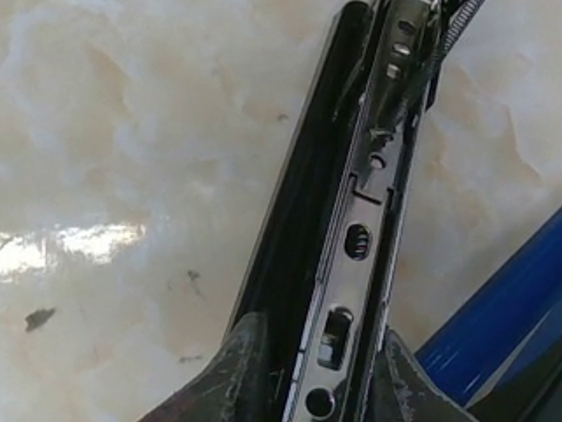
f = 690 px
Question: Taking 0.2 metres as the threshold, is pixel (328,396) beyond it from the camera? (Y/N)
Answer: N

